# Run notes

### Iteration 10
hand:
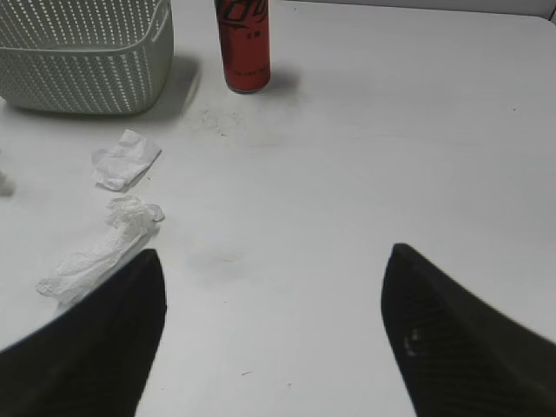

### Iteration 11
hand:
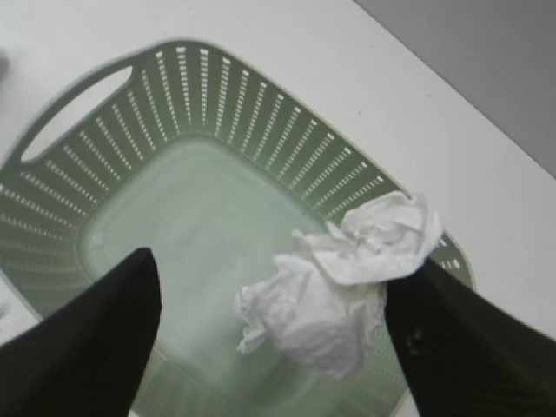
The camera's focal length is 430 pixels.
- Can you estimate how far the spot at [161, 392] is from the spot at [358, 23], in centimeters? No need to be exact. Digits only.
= 30
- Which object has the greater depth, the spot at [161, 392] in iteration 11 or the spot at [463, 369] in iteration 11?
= spot at [161, 392] in iteration 11
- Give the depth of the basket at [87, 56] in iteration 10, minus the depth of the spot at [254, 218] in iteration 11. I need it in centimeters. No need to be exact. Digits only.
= 12
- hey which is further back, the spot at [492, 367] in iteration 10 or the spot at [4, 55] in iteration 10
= spot at [4, 55] in iteration 10
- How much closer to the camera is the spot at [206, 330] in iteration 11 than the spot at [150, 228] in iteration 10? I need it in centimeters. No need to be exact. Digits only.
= 12
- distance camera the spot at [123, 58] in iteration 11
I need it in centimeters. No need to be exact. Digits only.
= 20
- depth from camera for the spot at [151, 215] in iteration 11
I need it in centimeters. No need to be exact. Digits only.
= 28
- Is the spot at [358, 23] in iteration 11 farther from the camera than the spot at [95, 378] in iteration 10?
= yes
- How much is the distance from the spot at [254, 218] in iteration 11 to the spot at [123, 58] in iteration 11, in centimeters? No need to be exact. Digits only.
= 13
